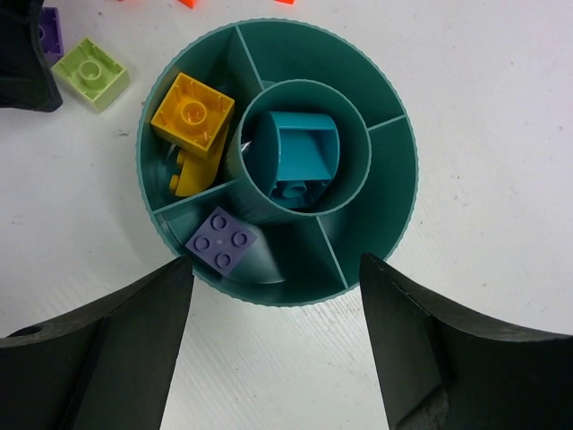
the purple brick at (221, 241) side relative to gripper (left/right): left
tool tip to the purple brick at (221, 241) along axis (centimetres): 4.5
